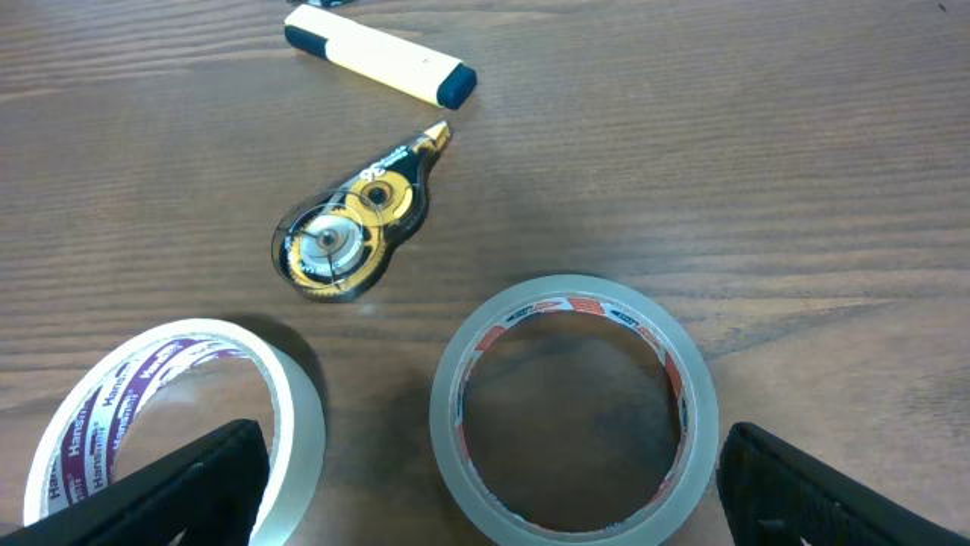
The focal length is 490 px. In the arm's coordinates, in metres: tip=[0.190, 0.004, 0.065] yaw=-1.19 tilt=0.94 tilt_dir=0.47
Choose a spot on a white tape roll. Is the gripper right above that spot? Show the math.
White tape roll: at (564, 293)
Where the gripper would land: (513, 482)
Gap right in the picture ≈ 0.021 m
Gap up in the picture ≈ 0.063 m
Picture right, in the arm's axes = (cos(yaw), sin(yaw)) = (cos(-1.19), sin(-1.19)) = (0.372, -0.928)
Picture up, in the arm's axes = (-sin(yaw), cos(yaw)) = (0.928, 0.372)
Move = gap right * picture right + gap up * picture up = 0.021 * (0.372, -0.928) + 0.063 * (0.928, 0.372) = (0.066, 0.004) m
Goal = tip + move = (0.190, 0.004) + (0.066, 0.004) = (0.256, 0.008) m
Distance to move = sqrt(0.066^2 + 0.004^2) = 0.066 m
Lined up (within 0.02 m)? 0.066 >= 0.02, so no
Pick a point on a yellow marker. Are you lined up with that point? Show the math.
Yellow marker: at (409, 67)
Where the gripper would land: (513, 482)
Gap right in the picture ≈ -0.047 m
Gap up in the picture ≈ 0.188 m
Picture right, in the arm's axes = (cos(yaw), sin(yaw)) = (cos(-1.19), sin(-1.19)) = (0.372, -0.928)
Picture up, in the arm's axes = (-sin(yaw), cos(yaw)) = (0.928, 0.372)
Move = gap right * picture right + gap up * picture up = -0.047 * (0.372, -0.928) + 0.188 * (0.928, 0.372) = (0.157, 0.114) m
Goal = tip + move = (0.190, 0.004) + (0.157, 0.114) = (0.347, 0.118) m
Distance to move = sqrt(0.157^2 + 0.114^2) = 0.194 m
Lined up (within 0.02 m)? 0.194 >= 0.02, so no
